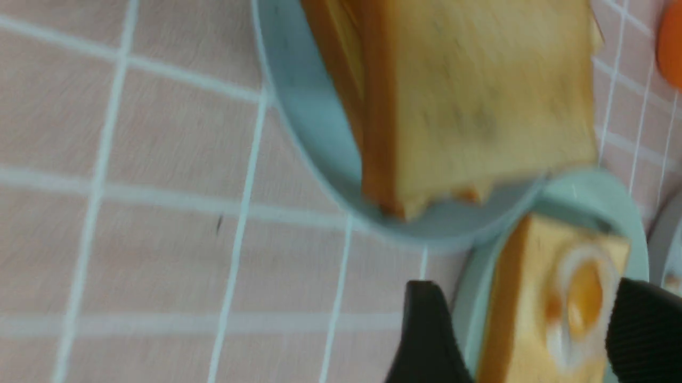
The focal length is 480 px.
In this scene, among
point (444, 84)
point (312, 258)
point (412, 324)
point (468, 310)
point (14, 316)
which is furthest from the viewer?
point (468, 310)

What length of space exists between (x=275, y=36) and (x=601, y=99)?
266 mm

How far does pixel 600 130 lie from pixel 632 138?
56 millimetres

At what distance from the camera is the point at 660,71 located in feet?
1.230

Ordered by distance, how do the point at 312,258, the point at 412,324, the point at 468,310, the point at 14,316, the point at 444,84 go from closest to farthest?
the point at 412,324, the point at 14,316, the point at 444,84, the point at 312,258, the point at 468,310

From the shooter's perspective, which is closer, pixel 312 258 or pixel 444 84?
pixel 444 84

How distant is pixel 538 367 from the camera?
10.35 inches

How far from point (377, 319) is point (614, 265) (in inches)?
7.08

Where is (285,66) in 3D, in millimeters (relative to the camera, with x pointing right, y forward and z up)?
(-21, 168, 46)

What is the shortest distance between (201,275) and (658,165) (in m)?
0.404

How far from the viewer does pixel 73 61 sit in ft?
0.450

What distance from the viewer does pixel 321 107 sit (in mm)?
180

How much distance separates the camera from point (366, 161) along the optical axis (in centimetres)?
15.4

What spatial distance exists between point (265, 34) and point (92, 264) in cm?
9.0

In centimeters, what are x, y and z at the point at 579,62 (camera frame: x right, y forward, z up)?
(10.0, 20.6, 5.8)

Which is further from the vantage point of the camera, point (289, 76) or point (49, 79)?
point (289, 76)

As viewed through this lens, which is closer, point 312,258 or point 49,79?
point 49,79

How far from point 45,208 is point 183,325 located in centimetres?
5.6

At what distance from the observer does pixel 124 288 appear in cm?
14.7

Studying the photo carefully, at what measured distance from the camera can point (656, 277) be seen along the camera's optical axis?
0.377 meters

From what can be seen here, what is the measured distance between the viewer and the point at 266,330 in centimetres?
17.9

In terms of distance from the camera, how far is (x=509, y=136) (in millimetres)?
177

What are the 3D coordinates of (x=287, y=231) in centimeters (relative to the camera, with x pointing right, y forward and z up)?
(-2.1, 18.2, -1.3)
